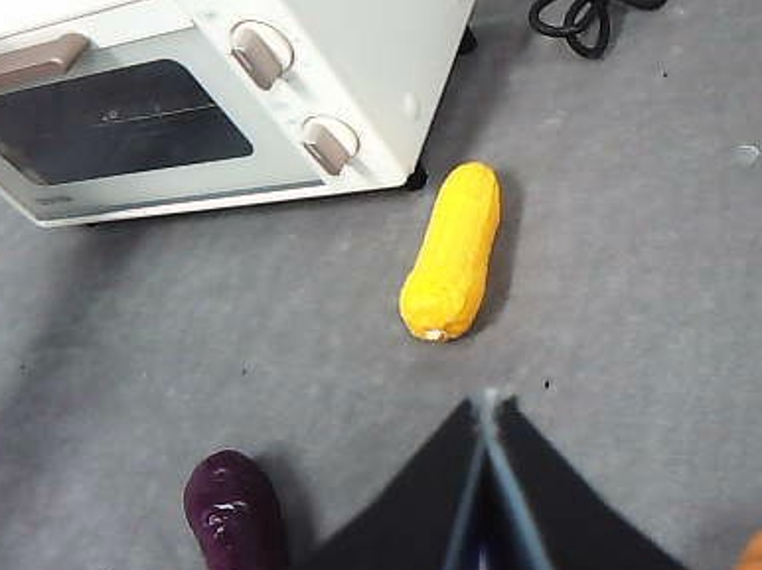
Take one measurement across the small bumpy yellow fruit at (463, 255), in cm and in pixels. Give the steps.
Real span ≈ 4.1 cm
Opposite edges: (424, 241), (487, 265)
Span in pixels = √((487 − 424)² + (265 − 241)²) = 67 px
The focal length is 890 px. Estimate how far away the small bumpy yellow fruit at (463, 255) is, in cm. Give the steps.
Distance = focal length × real span ÷ span in pixels = 890 × 4.1 ÷ 67 = 54.5 cm
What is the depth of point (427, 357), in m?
0.519
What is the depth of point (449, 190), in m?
0.552
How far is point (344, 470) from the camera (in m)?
0.494
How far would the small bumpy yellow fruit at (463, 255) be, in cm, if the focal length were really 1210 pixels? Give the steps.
Distance = focal length × real span ÷ span in pixels = 1210 × 4.1 ÷ 67 = 74.0 cm
